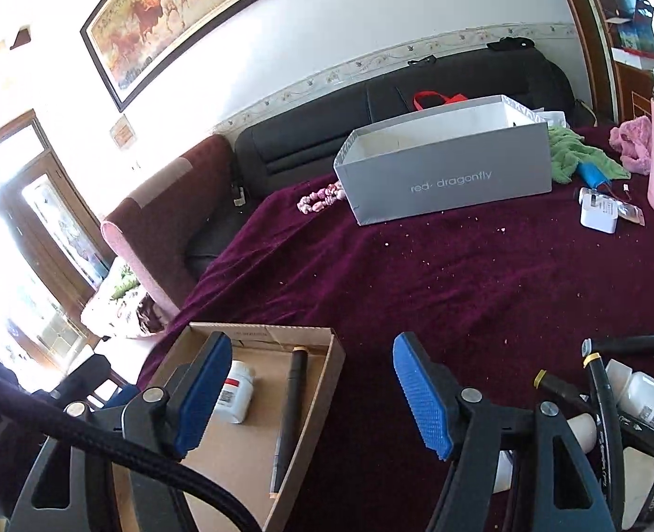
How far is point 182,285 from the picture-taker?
126.3 centimetres

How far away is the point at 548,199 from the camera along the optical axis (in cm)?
27.7

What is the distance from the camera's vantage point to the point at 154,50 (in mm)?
1222

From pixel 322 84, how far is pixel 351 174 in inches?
50.94

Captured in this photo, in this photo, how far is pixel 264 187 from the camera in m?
1.440

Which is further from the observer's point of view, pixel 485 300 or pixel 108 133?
pixel 108 133

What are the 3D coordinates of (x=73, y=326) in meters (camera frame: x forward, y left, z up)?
(1.992, 2.477, -0.614)

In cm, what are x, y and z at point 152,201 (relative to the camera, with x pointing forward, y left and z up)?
(111.3, 78.3, 29.2)

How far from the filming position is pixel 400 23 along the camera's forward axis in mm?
1017

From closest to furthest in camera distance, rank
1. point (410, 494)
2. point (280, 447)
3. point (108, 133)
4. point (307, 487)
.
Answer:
1. point (410, 494)
2. point (307, 487)
3. point (280, 447)
4. point (108, 133)

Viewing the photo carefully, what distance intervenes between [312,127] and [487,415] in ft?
4.651

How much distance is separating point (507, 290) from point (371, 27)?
1.466 m

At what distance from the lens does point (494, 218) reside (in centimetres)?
30.0

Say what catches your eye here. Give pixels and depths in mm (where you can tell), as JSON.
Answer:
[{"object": "black sofa", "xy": [316, 142], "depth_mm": 1313}, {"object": "open grey shoe box", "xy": [447, 180], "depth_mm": 317}, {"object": "dark purple velvet cloth", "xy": [443, 284], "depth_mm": 269}, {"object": "green cloth", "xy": [574, 152]}, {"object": "white charger", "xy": [601, 211]}]

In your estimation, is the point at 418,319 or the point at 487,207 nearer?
the point at 418,319

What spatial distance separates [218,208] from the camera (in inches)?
57.54

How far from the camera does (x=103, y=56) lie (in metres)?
1.225

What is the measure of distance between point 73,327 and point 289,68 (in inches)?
115.12
